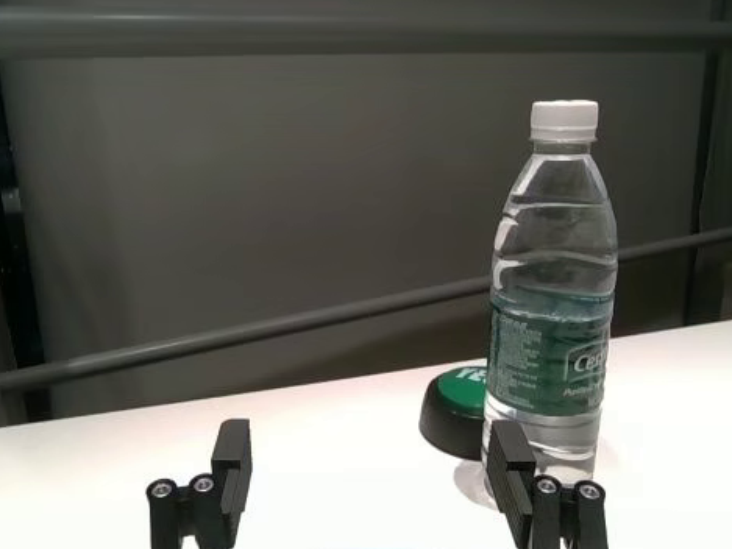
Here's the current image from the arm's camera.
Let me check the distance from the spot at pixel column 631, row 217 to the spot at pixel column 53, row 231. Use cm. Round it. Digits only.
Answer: 107
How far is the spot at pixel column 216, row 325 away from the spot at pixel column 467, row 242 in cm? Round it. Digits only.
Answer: 46
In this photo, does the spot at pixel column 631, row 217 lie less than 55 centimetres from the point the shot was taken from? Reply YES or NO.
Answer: NO
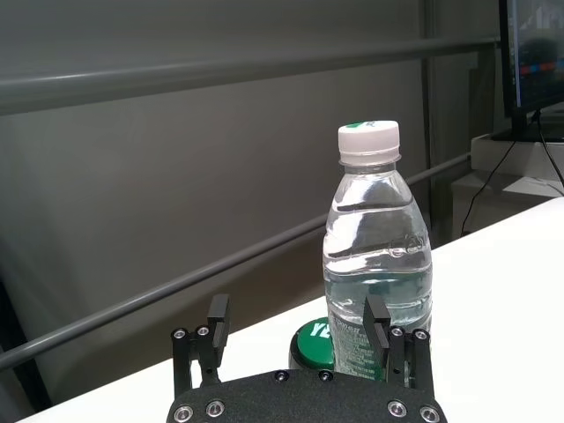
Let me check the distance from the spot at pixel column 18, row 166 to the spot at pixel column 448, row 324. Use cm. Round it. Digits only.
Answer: 71
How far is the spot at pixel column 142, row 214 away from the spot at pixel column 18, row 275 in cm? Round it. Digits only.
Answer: 25
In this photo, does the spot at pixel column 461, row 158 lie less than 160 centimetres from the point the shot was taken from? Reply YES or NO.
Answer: YES
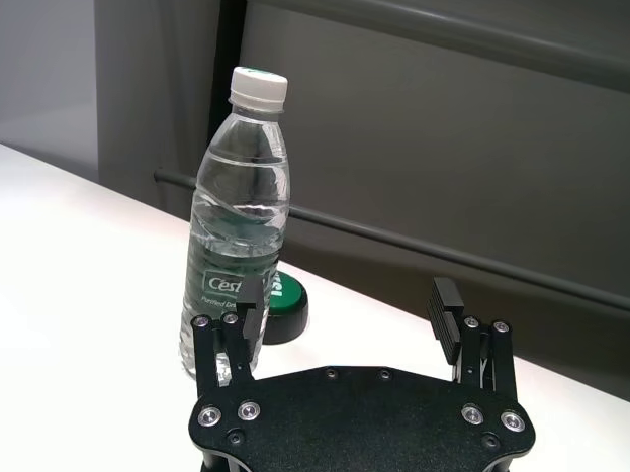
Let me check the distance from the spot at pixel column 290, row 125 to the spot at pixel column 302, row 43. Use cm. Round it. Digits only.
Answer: 17
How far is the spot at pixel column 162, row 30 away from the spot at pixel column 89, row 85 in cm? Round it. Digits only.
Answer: 18
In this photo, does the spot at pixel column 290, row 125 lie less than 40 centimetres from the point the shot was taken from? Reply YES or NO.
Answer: NO
